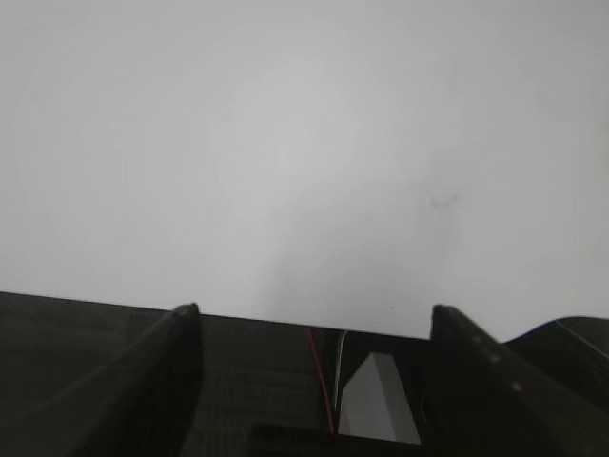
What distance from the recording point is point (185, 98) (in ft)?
0.973

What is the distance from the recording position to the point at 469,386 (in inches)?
3.68

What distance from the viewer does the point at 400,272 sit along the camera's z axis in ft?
0.954

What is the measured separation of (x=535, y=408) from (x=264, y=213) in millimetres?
229

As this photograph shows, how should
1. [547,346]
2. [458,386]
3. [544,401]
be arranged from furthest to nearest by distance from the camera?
[547,346]
[458,386]
[544,401]

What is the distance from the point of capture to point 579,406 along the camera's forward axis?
0.075 metres

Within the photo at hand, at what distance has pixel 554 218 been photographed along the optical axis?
29.3 centimetres

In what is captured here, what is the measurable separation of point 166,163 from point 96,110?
0.054 m

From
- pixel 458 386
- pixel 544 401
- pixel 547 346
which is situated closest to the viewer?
pixel 544 401

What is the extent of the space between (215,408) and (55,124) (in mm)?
934

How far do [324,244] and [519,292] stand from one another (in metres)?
0.123

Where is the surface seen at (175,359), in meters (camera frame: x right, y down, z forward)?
(-0.027, 0.030, 0.098)

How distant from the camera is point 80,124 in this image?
0.295 meters

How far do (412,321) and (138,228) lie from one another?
17.9cm

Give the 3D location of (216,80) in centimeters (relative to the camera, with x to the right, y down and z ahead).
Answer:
(-5.6, -8.4, 29.7)

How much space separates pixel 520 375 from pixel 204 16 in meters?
0.283

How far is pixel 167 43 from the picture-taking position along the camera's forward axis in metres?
0.298

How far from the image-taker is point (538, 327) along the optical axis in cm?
28.8

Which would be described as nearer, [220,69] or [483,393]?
[483,393]

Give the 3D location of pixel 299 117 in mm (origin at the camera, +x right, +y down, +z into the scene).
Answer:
(-3, -60, 296)

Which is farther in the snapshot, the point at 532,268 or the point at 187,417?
the point at 532,268

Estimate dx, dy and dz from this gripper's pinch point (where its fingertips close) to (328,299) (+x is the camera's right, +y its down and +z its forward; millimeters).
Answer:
(13, 22, 169)

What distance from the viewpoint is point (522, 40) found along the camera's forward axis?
0.299m

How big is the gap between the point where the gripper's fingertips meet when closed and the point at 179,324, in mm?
35

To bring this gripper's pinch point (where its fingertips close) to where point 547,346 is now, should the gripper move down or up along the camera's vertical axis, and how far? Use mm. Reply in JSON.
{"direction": "down", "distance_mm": 49}

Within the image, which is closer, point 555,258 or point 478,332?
point 478,332

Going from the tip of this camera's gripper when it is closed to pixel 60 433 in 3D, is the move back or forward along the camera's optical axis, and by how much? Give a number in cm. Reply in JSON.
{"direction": "back", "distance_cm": 5.5}
